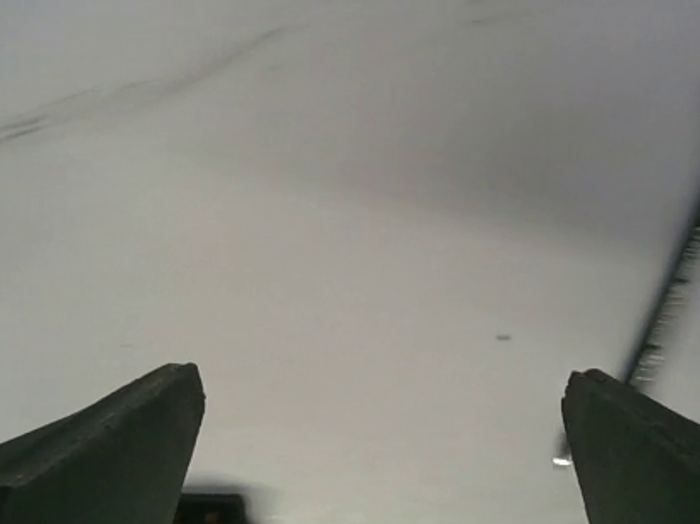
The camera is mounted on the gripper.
(1) What distance is point (577, 360) from the camera at, in cm? Use a full sentence.
Solution: Point (577, 360) lies at roughly 23.0 cm from the camera.
(2) Depth comparison between point (619, 492) and point (215, 430): which is farther? Use a full sentence.
Solution: Comparing how far point (619, 492) and point (215, 430) are from the camera, the farther is point (215, 430).
(3) Checking: how far is point (567, 85) from point (191, 487), in cm? Tell me briefly.
Solution: Straight-line distance, point (567, 85) to point (191, 487): 20.7 cm.
(4) Give the depth of point (191, 487) relative to the camera. Report lengths in cm. Use a full sentence.
Solution: The camera's distance to point (191, 487) comes out to 26.3 cm.
(5) Please tell me the depth of point (229, 110) as seen from the camera. Report lengths in cm. Use a full sentence.
Solution: The z-distance from the camera to point (229, 110) is 25.8 cm.
(6) What depth would a depth sensor at the camera report for point (567, 85), in cm? Use a full sentence.
Solution: Point (567, 85) sits 23.0 cm from the camera.
